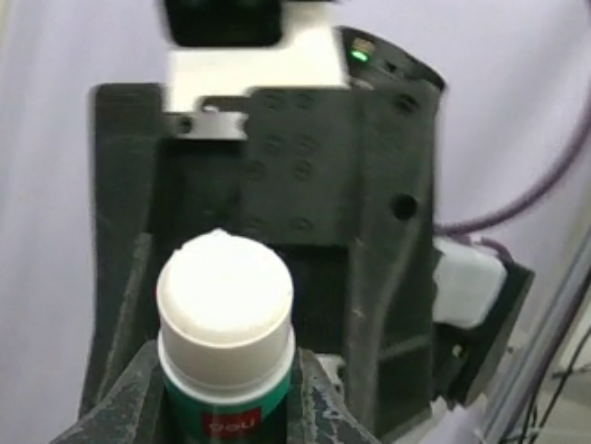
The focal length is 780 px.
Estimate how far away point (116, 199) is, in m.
0.23
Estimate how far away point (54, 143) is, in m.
0.78
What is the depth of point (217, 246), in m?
0.10
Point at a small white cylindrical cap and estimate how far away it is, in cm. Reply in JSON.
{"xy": [224, 282], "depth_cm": 9.7}
